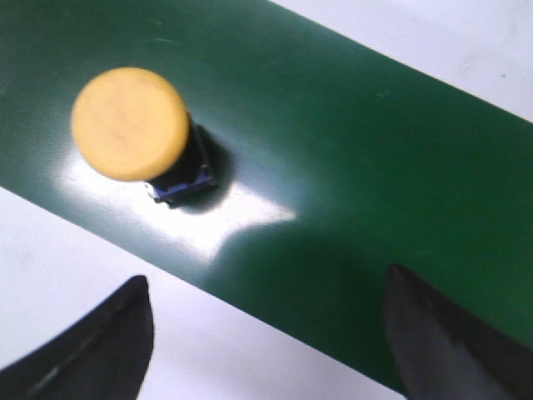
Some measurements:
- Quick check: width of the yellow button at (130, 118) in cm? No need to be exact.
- 4 centimetres
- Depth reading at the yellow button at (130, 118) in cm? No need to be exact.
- 13 centimetres
